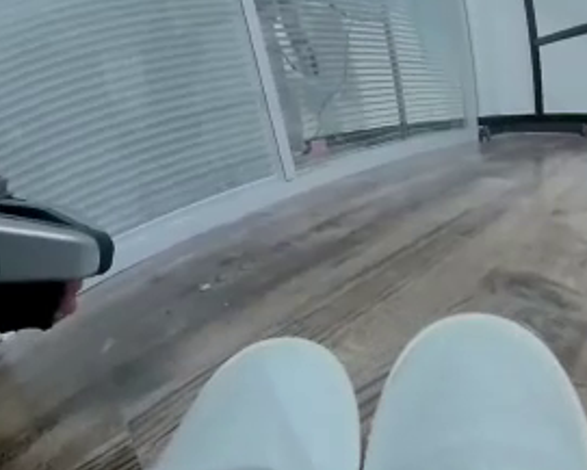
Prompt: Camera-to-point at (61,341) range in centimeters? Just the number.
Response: 40.3

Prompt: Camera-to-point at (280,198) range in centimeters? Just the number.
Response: 86.3

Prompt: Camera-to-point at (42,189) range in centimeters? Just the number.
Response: 59.8

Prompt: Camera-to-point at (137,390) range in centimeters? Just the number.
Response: 25.4

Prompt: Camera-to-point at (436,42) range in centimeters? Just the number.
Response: 122.3

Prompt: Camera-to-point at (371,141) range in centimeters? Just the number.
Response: 103.3

